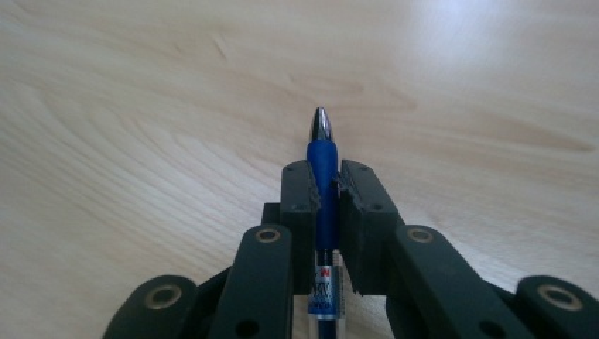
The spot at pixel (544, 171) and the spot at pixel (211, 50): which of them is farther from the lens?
The spot at pixel (211, 50).
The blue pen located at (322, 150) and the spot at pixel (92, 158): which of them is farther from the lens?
The spot at pixel (92, 158).
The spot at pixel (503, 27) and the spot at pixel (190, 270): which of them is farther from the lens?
The spot at pixel (503, 27).
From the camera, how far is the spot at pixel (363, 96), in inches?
About 5.9 in.
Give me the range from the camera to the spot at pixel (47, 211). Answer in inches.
About 5.2 in.
